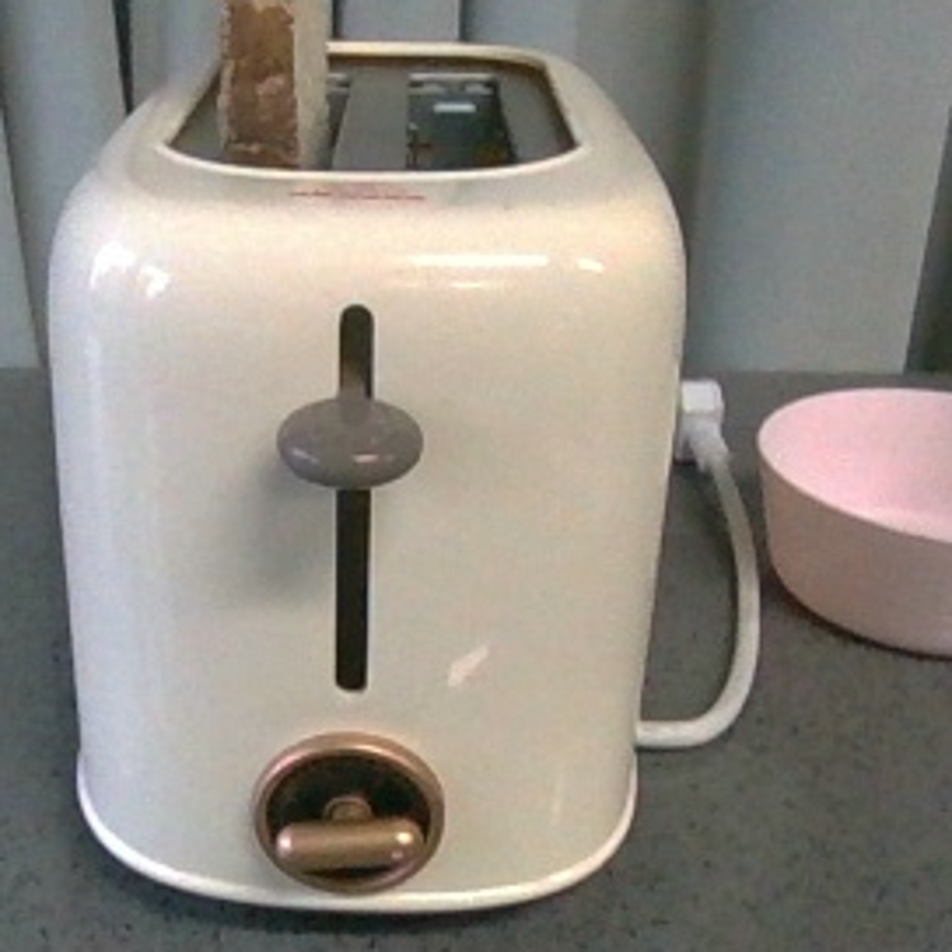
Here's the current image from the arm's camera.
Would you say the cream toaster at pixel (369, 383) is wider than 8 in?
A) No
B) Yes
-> A
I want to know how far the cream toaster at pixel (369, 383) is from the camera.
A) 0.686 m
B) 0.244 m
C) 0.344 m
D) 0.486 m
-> B
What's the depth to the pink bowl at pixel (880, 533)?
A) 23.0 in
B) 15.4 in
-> B
